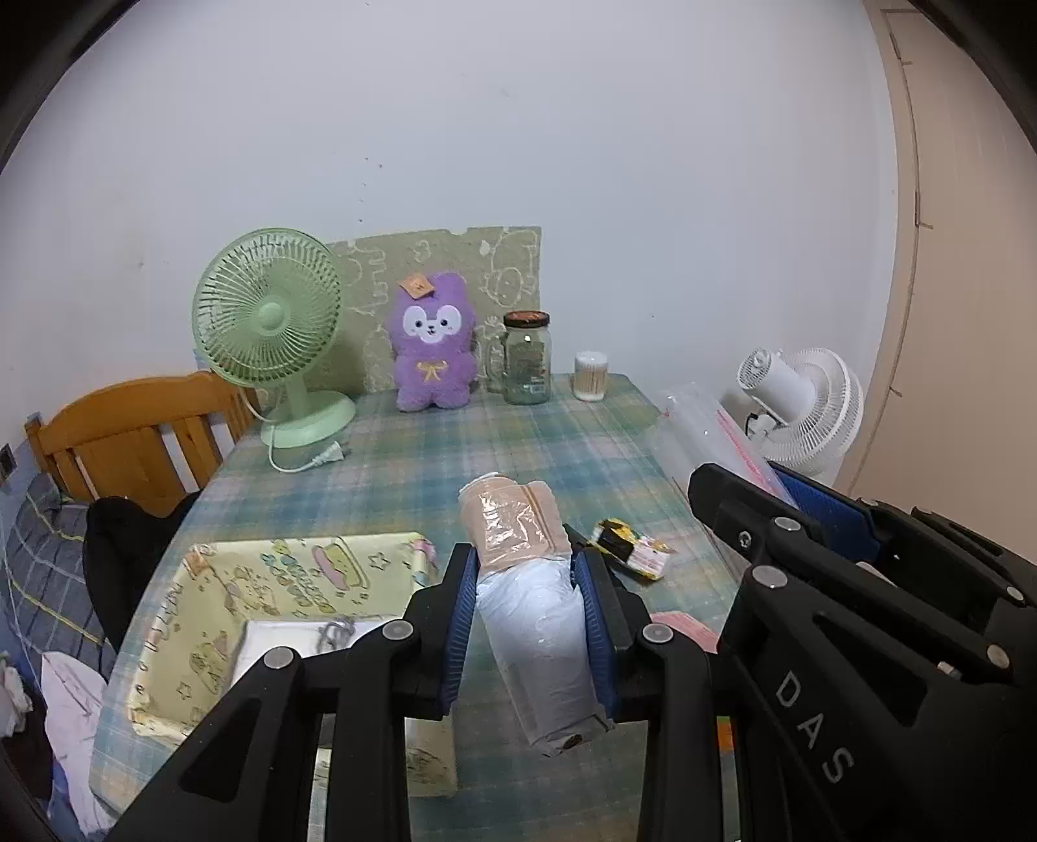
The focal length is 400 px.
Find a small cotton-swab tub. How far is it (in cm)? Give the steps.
Location: (590, 376)
Endpoints: (586, 401), (593, 351)
Size in the image = sqrt((593 - 586)^2 + (401 - 351)^2) = 50 px
Actual size ≈ 8.5 cm
Depth = focal length * actual size / size in the image = 400 * 8.5 / 50 = 68.0 cm
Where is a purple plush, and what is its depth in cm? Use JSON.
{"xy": [433, 353], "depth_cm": 58.8}
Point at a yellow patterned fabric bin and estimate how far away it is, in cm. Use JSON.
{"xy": [273, 583], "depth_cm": 24.7}
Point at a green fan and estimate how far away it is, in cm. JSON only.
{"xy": [273, 337], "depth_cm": 41.8}
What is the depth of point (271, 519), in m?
0.402
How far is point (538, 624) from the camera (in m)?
0.102
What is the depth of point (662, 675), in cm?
6.6
